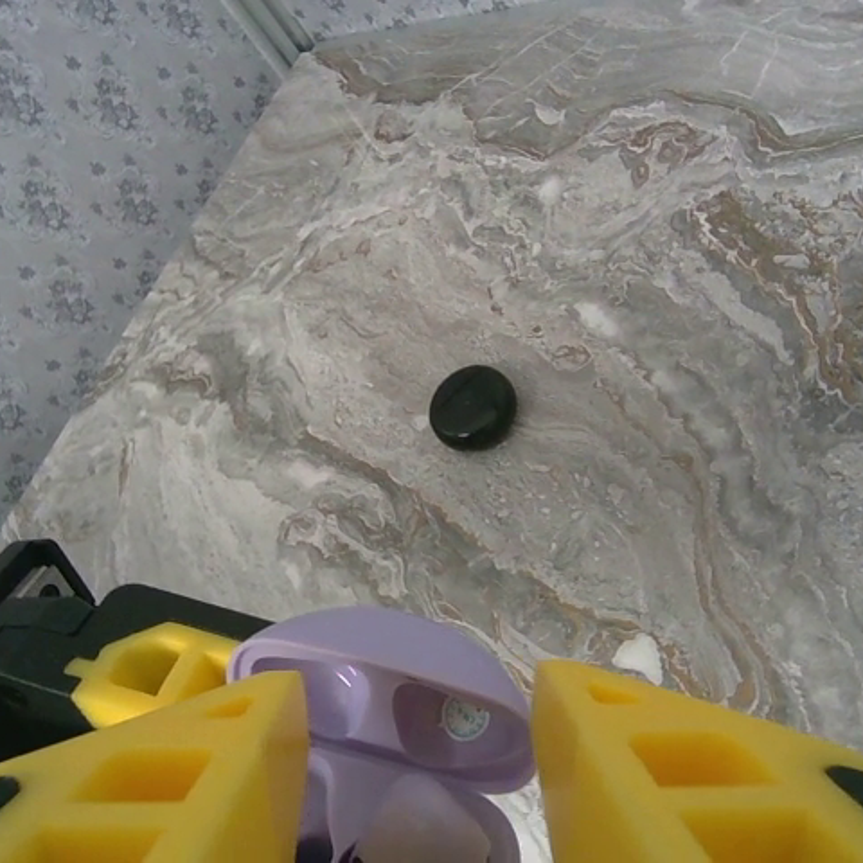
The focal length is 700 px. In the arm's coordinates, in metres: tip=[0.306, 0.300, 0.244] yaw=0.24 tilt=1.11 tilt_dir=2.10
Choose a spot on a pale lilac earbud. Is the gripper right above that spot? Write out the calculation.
Pale lilac earbud: at (425, 833)
Spot straight below the gripper: (432, 703)
Offset right in the picture ≈ -0.006 m
Offset up in the picture ≈ -0.015 m
Picture right, in the arm's axes = (cos(yaw), sin(yaw)) = (cos(0.24), sin(0.24)) = (0.971, 0.238)
Picture up, in the arm's axes = (-sin(yaw), cos(yaw)) = (-0.238, 0.971)
Move = offset right * picture right + offset up * picture up = -0.006 * (0.971, 0.238) + (-0.015) * (-0.238, 0.971) = (-0.002, -0.016) m
Goal = tip + move = (0.306, 0.300) + (-0.002, -0.016) = (0.304, 0.284) m
Distance to move = sqrt((-0.002)^2 + (-0.016)^2) = 0.016 m
Lined up (within 0.02 m)? 0.016 < 0.02, so yes
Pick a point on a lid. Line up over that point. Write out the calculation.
Lid: at (409, 691)
Spot straight below the gripper: (432, 703)
Offset right in the picture ≈ -0.004 m
Offset up in the picture ≈ 0.003 m
Picture right, in the arm's axes = (cos(yaw), sin(yaw)) = (cos(0.24), sin(0.24)) = (0.971, 0.238)
Picture up, in the arm's axes = (-sin(yaw), cos(yaw)) = (-0.238, 0.971)
Move = offset right * picture right + offset up * picture up = -0.004 * (0.971, 0.238) + 0.003 * (-0.238, 0.971) = (-0.005, 0.002) m
Goal = tip + move = (0.306, 0.300) + (-0.005, 0.002) = (0.301, 0.302) m
Distance to move = sqrt((-0.005)^2 + 0.002^2) = 0.005 m
Lined up before moving (within 0.02 m)? 0.005 < 0.02, so yes
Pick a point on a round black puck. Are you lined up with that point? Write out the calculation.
Round black puck: at (471, 405)
Spot straight below the gripper: (432, 703)
Offset right in the picture ≈ -0.074 m (measured in the arm's xy plane; from this camera angle, the point appears right of the landing spot)
Offset up in the picture ≈ 0.196 m
Picture right, in the arm's axes = (cos(yaw), sin(yaw)) = (cos(0.24), sin(0.24)) = (0.971, 0.238)
Picture up, in the arm's axes = (-sin(yaw), cos(yaw)) = (-0.238, 0.971)
Move = offset right * picture right + offset up * picture up = -0.074 * (0.971, 0.238) + 0.196 * (-0.238, 0.971) = (-0.119, 0.173) m
Goal = tip + move = (0.306, 0.300) + (-0.119, 0.173) = (0.187, 0.473) m
Distance to move = sqrt((-0.119)^2 + 0.173^2) = 0.210 m
Lined up (within 0.02 m)? 0.210 >= 0.02, so no
